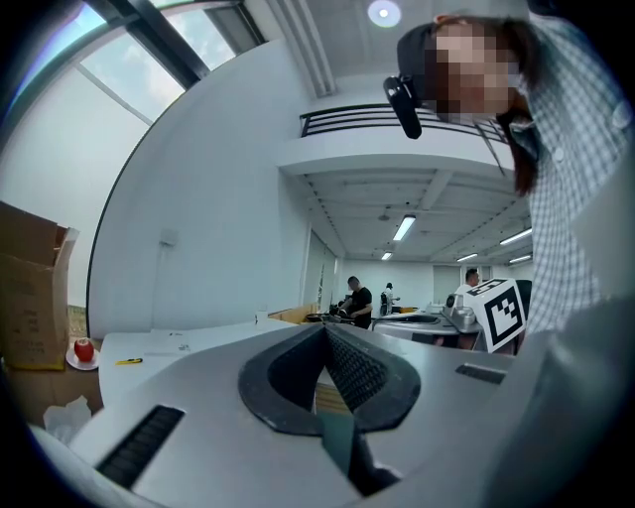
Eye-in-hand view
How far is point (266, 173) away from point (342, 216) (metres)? 2.22 m.
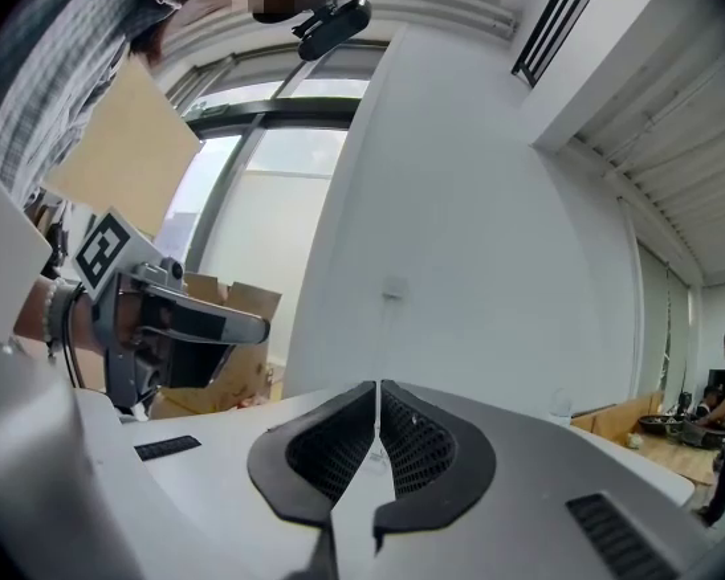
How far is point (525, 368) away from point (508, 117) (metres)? 1.68 m.
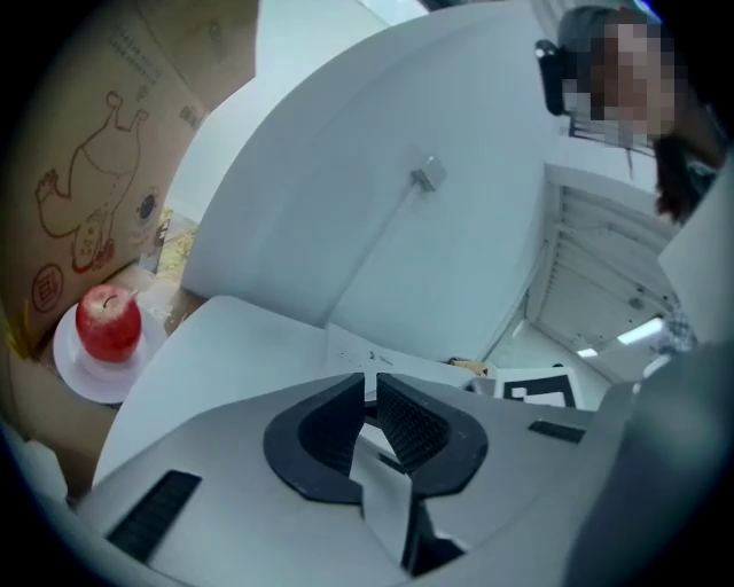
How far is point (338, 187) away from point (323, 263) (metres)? 0.18 m.
